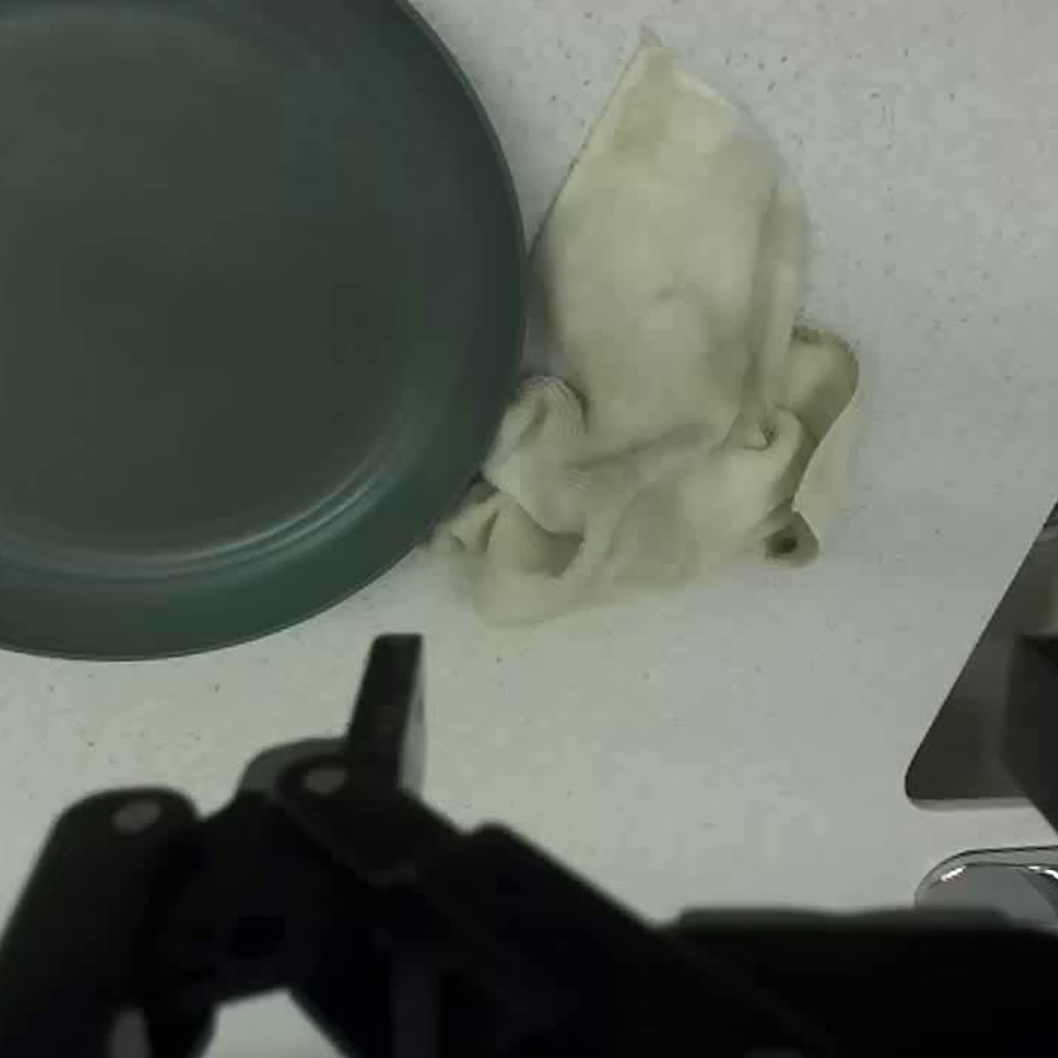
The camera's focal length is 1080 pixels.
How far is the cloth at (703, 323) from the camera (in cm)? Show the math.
True size ≈ 17.6 cm
Edge pixels: (612, 600), (766, 137)
Apparent size = √((766 − 612)² + (600 − 137)²) = 488 px
Depth = focal length × true size ÷ apparent size = 1080 × 17.6 ÷ 488 = 39.0 cm
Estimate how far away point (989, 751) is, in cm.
63.6
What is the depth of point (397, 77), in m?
0.334
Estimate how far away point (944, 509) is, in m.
0.514
